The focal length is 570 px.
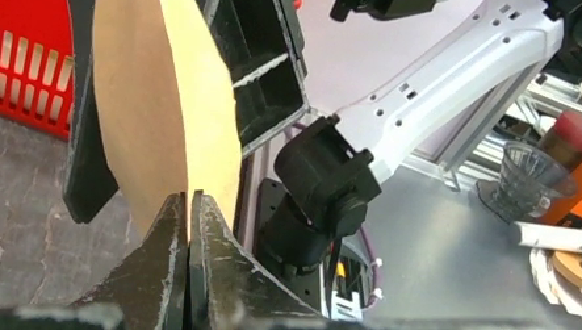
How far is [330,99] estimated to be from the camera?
2.785ft

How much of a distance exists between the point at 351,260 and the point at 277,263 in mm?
108

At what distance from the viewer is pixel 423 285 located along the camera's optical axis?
0.665 m

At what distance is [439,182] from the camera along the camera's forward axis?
2.812 ft

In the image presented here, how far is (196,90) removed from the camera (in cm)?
13.8

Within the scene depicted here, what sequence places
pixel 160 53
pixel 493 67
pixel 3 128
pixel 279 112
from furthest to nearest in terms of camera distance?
pixel 3 128, pixel 493 67, pixel 279 112, pixel 160 53

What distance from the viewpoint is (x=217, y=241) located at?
106 mm

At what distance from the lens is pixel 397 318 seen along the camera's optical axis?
60.8 cm

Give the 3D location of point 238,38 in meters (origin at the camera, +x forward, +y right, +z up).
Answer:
(0.213, -0.020, 0.048)

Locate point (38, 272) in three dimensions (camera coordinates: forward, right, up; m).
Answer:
(0.445, -0.207, -0.089)

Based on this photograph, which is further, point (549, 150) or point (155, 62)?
point (549, 150)

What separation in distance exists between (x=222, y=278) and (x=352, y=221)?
0.427 metres

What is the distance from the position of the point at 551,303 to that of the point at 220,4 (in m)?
0.677

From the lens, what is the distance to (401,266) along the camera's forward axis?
673 millimetres

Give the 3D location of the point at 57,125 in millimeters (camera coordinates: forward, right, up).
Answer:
(550, -238, 40)

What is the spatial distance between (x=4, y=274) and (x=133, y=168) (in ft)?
1.142

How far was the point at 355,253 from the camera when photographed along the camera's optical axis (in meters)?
0.640

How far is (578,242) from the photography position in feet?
2.643

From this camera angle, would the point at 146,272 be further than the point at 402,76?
No

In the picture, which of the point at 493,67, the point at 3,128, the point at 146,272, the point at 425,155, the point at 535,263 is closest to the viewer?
the point at 146,272

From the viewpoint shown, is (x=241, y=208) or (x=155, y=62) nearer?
(x=155, y=62)

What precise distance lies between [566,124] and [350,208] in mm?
539

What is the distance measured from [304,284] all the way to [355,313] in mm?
61
